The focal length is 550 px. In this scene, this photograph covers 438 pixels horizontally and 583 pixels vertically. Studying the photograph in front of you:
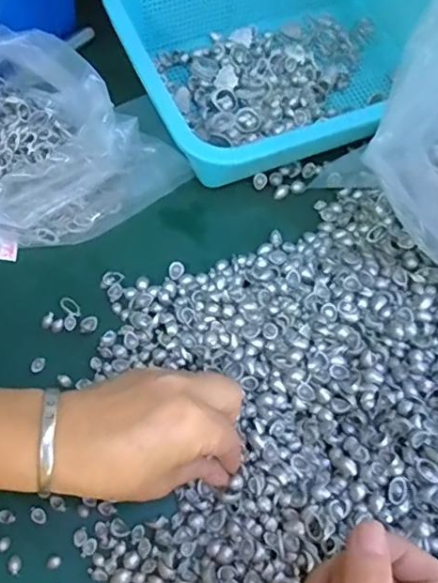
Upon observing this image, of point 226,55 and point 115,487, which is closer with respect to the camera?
point 115,487

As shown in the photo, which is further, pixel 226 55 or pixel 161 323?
pixel 226 55

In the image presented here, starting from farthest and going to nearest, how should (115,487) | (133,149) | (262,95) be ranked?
1. (262,95)
2. (133,149)
3. (115,487)

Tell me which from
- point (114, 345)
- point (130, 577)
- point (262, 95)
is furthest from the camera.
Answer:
point (262, 95)

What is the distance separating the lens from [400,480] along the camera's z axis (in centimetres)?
33.5

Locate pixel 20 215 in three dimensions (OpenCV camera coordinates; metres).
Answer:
(-0.139, -0.053, 0.377)

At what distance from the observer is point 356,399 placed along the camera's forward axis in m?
0.353

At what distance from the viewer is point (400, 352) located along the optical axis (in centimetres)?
36.6

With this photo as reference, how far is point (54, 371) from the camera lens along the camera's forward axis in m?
0.351

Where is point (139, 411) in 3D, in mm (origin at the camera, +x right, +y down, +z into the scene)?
(-40, 61, 271)

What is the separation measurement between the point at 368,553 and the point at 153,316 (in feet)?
0.645

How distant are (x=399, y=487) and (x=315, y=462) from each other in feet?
0.164

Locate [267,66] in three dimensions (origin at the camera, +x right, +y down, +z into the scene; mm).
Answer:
(38, -184, 474)

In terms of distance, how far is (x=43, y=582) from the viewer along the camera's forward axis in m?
0.298

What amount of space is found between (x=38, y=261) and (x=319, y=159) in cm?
22.9

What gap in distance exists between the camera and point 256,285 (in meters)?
0.388

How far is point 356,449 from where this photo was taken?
34.2 cm

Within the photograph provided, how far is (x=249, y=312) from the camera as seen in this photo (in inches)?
14.53

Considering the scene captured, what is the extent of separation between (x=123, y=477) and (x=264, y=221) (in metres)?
0.232

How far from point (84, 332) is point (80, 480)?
0.126 meters

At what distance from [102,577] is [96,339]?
147 millimetres

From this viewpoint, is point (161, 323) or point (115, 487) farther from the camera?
point (161, 323)

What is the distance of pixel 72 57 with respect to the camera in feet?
1.348
